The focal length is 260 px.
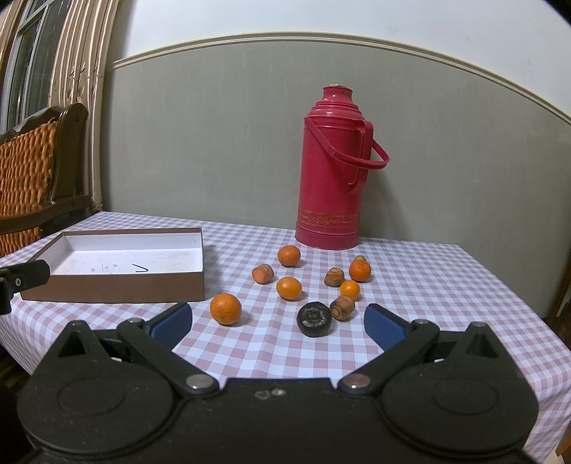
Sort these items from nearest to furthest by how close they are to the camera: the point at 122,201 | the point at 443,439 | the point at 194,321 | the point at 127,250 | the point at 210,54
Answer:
the point at 443,439, the point at 194,321, the point at 127,250, the point at 210,54, the point at 122,201

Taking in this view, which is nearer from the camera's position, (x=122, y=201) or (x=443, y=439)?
(x=443, y=439)

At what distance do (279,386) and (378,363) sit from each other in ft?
0.094

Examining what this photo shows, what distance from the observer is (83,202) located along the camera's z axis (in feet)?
2.344

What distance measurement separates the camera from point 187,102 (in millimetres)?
676

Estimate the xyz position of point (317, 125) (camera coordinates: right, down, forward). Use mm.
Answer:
(78, -241, 511)

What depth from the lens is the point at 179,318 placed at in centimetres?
11.5

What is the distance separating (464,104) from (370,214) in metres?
0.444

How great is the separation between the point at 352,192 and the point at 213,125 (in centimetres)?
43.4

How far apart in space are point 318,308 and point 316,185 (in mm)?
319

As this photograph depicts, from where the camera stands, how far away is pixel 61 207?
2.013ft

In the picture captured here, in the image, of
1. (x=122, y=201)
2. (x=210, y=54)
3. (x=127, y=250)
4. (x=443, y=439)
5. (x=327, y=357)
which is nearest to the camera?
(x=443, y=439)

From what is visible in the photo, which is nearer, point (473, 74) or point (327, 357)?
point (327, 357)

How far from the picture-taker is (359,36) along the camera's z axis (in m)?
0.546

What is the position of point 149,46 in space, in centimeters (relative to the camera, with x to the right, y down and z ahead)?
(-44.9, -67.1, 64.8)

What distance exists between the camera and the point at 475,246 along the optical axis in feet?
2.162

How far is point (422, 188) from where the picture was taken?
64.6 cm

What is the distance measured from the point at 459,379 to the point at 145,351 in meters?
0.087

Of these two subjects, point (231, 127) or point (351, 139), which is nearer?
point (351, 139)

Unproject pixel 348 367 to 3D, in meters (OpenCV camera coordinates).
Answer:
(0.070, 0.130, 0.248)

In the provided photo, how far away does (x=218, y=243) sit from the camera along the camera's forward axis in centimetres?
57.8

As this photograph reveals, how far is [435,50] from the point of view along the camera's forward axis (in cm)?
52.6

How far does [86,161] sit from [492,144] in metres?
1.317
